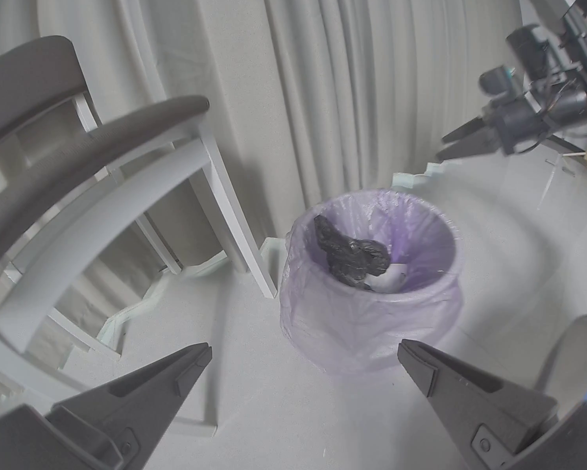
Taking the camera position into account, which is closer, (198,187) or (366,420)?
(366,420)

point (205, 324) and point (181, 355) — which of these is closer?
point (181, 355)

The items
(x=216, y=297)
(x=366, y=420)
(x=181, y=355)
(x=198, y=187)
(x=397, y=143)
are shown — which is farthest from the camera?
(x=397, y=143)

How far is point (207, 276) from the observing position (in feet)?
1.990

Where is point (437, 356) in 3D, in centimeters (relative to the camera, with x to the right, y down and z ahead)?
(5.4, 4.5, 5.9)

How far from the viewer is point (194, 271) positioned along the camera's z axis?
637mm

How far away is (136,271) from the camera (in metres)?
0.529

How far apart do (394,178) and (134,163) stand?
0.930 meters

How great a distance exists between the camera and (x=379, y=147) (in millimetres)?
647

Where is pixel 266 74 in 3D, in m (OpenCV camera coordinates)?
(-0.058, -0.338, 0.365)

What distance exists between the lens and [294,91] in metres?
0.468

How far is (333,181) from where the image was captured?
58.1 centimetres

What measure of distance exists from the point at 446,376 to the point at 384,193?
34.3 centimetres

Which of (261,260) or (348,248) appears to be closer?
(348,248)

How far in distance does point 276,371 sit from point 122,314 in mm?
550

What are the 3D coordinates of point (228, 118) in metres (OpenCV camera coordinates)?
(-0.153, -0.273, 0.433)

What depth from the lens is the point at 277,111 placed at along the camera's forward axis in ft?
1.361

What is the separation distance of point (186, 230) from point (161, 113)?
16.25 inches

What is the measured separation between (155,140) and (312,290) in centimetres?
24.5

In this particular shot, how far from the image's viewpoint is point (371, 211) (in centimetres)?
36.3

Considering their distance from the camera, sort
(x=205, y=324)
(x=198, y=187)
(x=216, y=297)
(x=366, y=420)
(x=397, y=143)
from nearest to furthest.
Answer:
1. (x=366, y=420)
2. (x=198, y=187)
3. (x=205, y=324)
4. (x=216, y=297)
5. (x=397, y=143)

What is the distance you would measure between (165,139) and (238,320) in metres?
0.412

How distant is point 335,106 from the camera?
0.456 m
